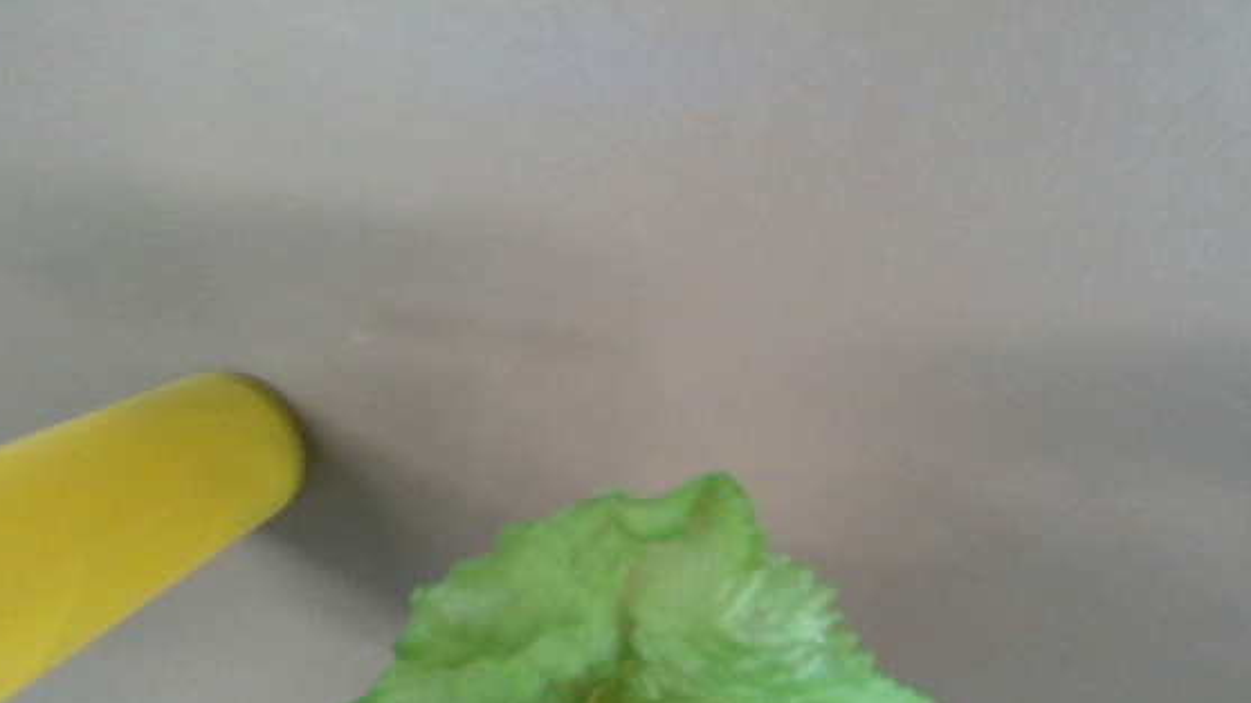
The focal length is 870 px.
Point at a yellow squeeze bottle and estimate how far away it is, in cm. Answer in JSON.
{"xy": [70, 524], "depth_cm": 18.3}
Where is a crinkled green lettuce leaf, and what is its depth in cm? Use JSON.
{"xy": [629, 627], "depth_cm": 14.9}
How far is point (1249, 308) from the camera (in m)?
0.20
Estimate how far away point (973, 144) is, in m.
0.20
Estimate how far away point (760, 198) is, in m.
0.21
